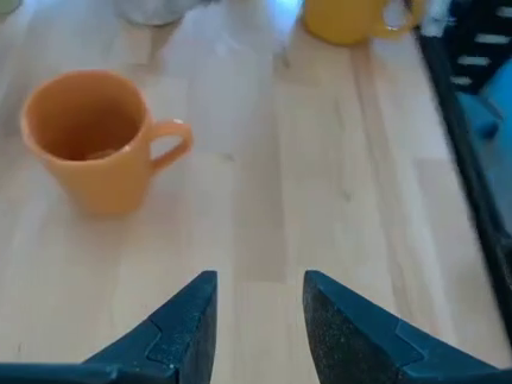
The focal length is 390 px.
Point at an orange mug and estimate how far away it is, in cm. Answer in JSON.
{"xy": [92, 131], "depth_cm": 33.1}
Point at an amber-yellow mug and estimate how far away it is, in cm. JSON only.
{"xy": [345, 21], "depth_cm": 44.4}
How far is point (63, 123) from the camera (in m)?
0.306
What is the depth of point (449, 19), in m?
0.585
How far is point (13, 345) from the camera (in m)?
0.293
